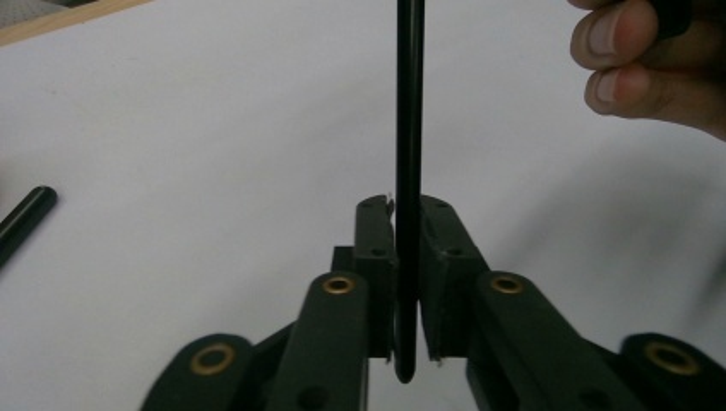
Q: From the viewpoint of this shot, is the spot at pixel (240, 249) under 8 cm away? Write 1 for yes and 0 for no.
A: 0
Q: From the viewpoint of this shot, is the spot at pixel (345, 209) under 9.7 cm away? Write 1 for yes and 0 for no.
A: 0
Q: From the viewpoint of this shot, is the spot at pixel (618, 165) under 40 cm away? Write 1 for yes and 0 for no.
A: 1
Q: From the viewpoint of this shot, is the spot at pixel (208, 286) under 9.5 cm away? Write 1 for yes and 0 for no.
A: 0
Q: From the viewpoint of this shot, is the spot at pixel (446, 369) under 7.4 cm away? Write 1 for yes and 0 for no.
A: 0
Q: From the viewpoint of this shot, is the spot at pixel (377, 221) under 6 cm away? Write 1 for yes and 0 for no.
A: 0
